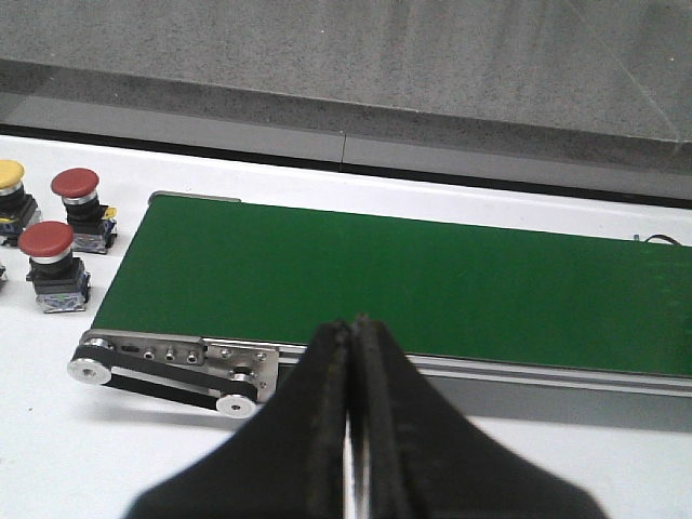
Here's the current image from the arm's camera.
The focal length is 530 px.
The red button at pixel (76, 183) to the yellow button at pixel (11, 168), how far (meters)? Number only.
0.061
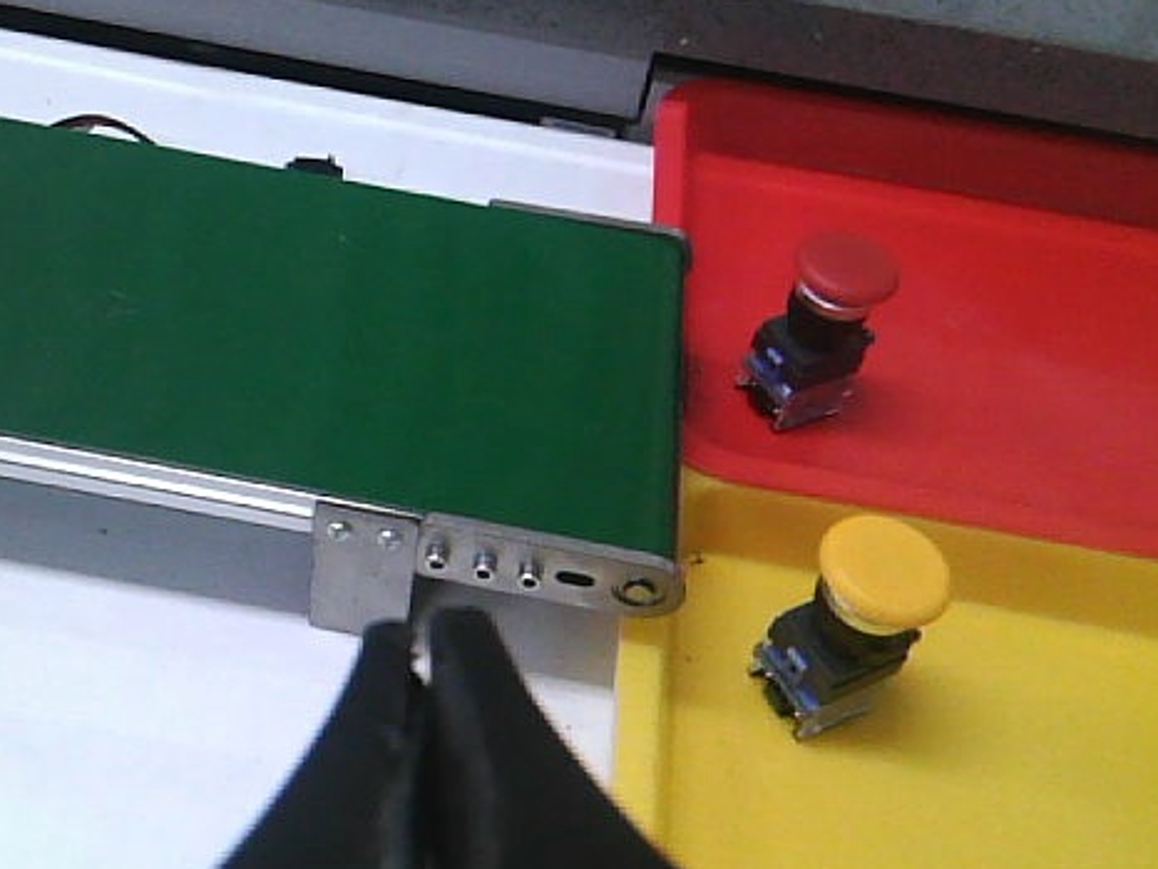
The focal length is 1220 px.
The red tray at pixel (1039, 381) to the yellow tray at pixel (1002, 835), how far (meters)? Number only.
0.214
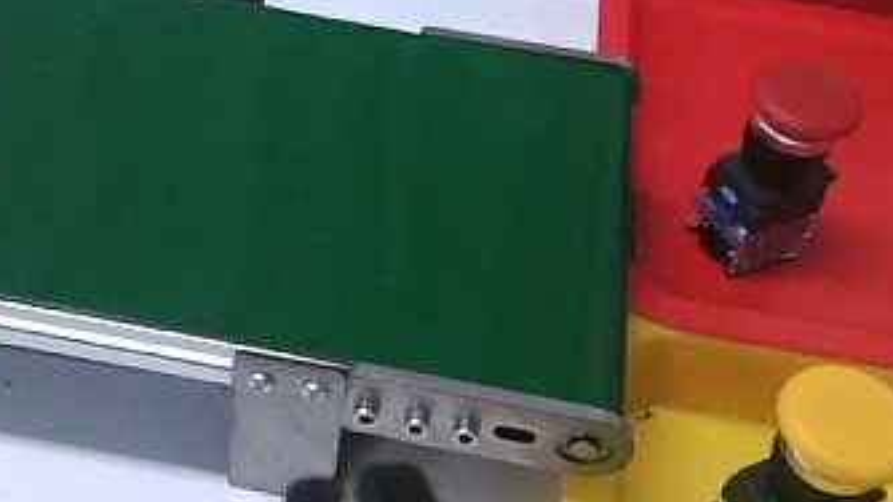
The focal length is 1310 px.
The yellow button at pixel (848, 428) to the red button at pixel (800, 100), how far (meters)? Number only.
0.133
